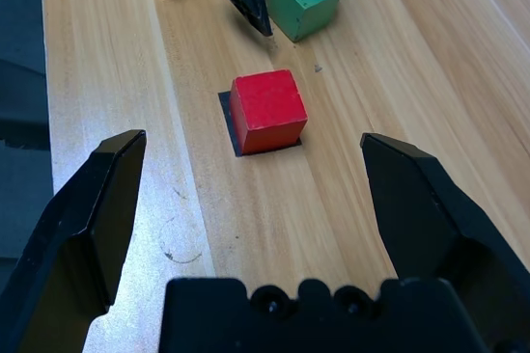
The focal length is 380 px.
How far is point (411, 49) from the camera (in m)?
0.318
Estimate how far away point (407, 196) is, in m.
0.099
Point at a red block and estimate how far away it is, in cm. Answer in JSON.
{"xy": [268, 112], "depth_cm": 24.0}
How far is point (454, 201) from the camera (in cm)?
8.6
